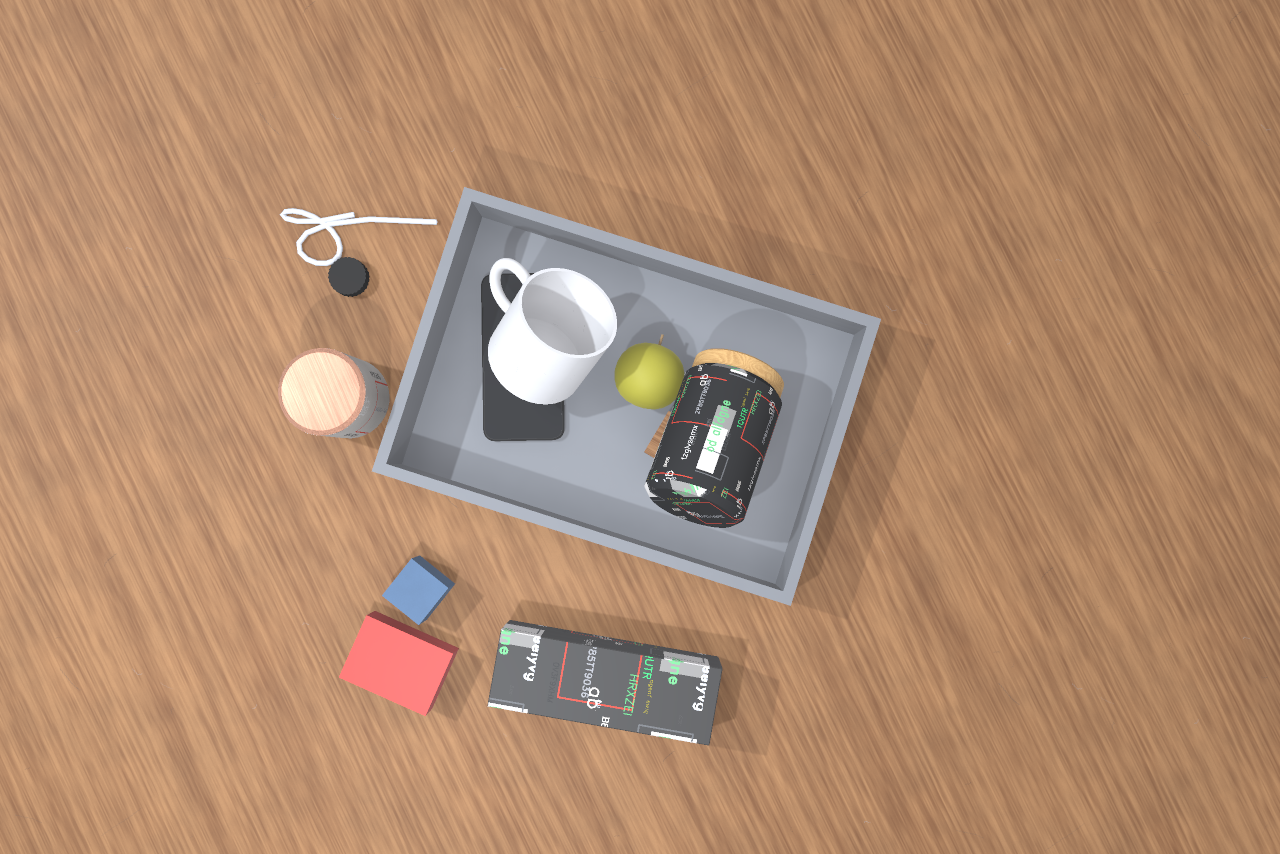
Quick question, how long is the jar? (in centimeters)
15.1 cm.

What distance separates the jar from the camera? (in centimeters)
108.8 cm.

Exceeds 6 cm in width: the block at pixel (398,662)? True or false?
True.

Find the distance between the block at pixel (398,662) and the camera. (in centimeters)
116.3 cm.

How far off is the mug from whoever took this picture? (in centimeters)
118.7 cm.

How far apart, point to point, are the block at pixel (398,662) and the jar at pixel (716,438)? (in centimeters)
35.1 cm.

